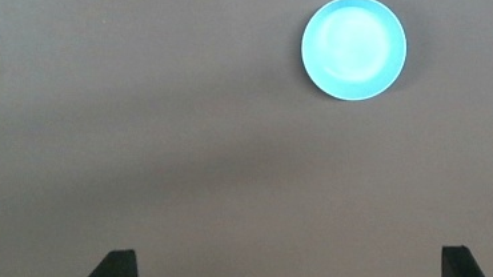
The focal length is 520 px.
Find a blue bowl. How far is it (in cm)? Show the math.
Location: (355, 40)
Edge pixels: (301, 48), (405, 48)
Apparent span = 405 − 301 = 104 px
Physical span ≈ 12.4 cm
Distance = focal length × physical span / apparent span = 520 × 12.4 / 104 = 62.0 cm
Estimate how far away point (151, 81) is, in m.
0.64
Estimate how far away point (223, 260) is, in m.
0.67
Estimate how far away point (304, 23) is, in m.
0.64
